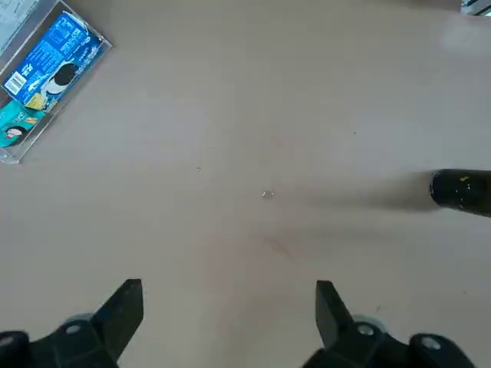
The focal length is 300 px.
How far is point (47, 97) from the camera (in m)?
0.556
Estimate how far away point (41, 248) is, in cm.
62.0
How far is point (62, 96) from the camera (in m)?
0.584
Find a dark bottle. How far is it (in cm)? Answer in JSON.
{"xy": [457, 189], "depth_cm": 57.3}
